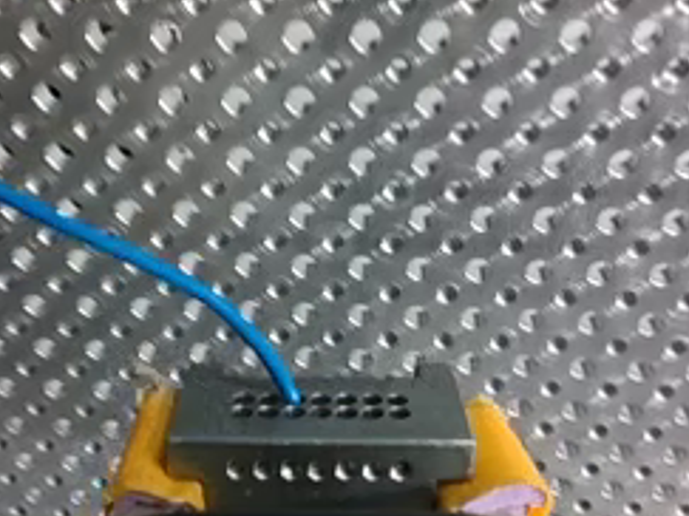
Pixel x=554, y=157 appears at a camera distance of 10.8 inches.
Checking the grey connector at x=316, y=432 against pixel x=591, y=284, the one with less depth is the grey connector at x=316, y=432.
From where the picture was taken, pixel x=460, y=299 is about 11.8 inches away.
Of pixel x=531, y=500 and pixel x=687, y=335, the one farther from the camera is pixel x=687, y=335.
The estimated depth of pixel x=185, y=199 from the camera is 11.3 inches.
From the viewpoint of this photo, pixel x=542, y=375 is 12.4 inches away.
